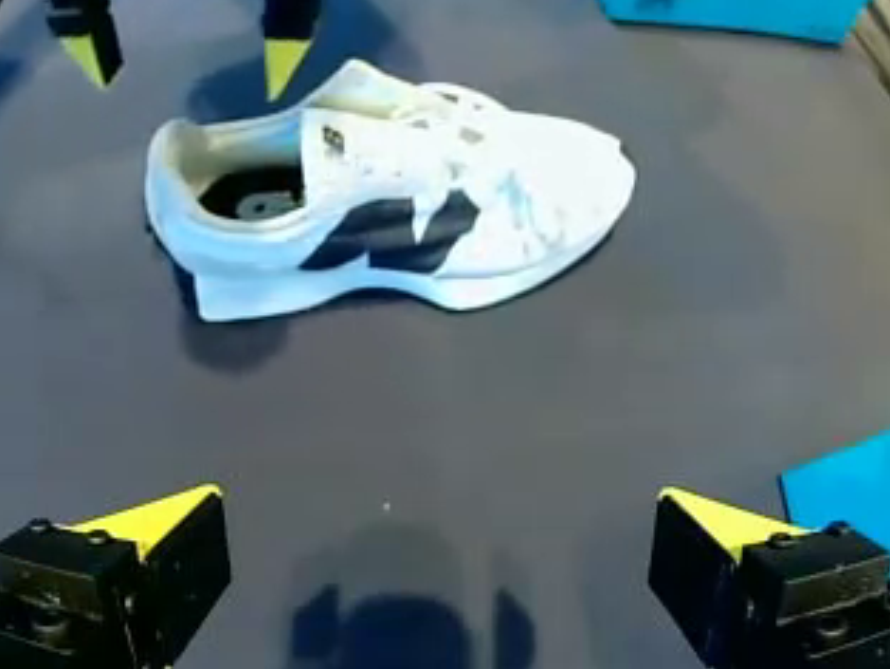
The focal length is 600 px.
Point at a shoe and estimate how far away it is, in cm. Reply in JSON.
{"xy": [442, 195], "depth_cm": 30.9}
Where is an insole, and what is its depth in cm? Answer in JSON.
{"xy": [271, 192], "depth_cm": 34.4}
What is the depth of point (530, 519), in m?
0.311
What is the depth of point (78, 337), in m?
0.338
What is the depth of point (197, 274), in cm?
32.8
